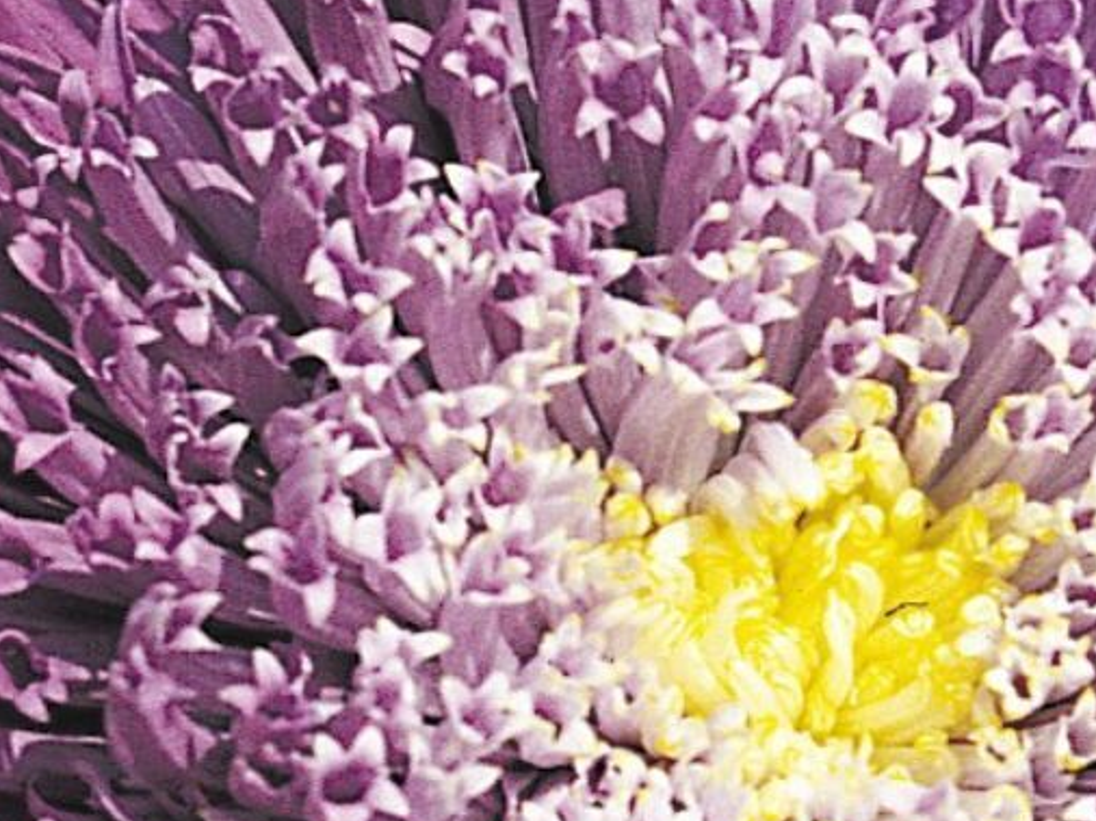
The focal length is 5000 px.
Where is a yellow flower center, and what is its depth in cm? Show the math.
Location: (824, 614)
Endpoints: (620, 588), (1010, 635)
Span in pixels = √((1010 − 620)² + (635 − 588)²) = 393 px
Actual span ≈ 1.8 cm
Distance = focal length × actual span ÷ span in pixels = 5000 × 1.8 ÷ 393 = 22.9 cm
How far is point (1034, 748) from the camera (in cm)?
21.9
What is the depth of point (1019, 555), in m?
0.224
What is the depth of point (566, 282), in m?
0.213
